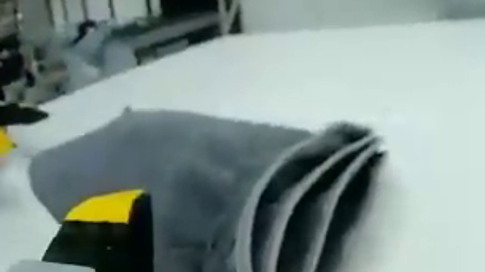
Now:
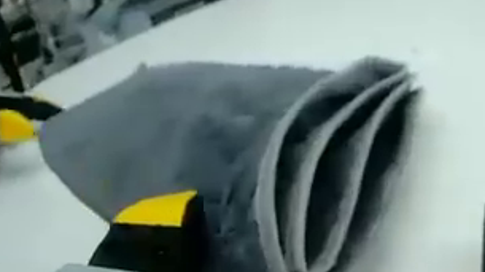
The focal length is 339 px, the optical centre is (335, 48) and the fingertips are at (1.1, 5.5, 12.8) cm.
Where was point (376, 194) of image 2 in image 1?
[337, 250]
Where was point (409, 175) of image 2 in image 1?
[371, 229]
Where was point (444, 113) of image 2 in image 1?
[408, 171]
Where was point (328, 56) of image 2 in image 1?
[303, 110]
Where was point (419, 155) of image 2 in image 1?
[381, 210]
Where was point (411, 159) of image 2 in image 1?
[374, 215]
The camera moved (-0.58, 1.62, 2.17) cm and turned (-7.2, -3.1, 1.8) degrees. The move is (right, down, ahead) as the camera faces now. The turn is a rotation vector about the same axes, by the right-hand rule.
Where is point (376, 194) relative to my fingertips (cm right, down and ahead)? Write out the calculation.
Match in image 1: (337, 250)
Lens distortion: too large to triangulate
Depth ≈ 14.4 cm
Right of the camera ≈ 1.9 cm
Down from the camera ≈ 6.7 cm
From the fingertips = (right, down, depth) − fingertips = (1.9, 6.7, 14.4) − (1.1, 5.5, 12.8) = (0.8, 1.2, 1.6) cm
Would the fingertips close on that exact spot? no
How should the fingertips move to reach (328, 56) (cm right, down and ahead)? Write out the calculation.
Match in image 1: (303, 110)
Lens distortion: too large to triangulate
Depth ≈ 38.6 cm
Right of the camera = (x − centre x) × depth ÷ focal length = (328 − 335) × 38.6 ÷ 339 = -0.8 cm
Down from the camera = (y − centre y) × depth ÷ focal length = (56 − 48) × 38.6 ÷ 339 = 0.9 cm
From the fingertips = (right, down, depth) − fingertips = (-0.8, 0.9, 38.6) − (1.1, 5.5, 12.8) = (-1.9, -4.6, 25.8) cm
Would the fingertips close on that exact spot? no
